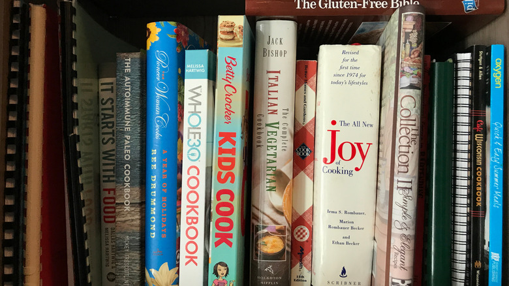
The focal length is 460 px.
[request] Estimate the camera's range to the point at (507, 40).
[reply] 41.9 centimetres.
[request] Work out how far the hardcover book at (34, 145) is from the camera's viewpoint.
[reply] 41.8 centimetres.
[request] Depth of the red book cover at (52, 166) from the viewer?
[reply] 44.3 centimetres.
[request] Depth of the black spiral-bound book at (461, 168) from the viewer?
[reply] 43.0 centimetres.
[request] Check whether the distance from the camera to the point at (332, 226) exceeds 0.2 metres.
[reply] Yes.
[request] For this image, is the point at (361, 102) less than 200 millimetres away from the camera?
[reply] No.
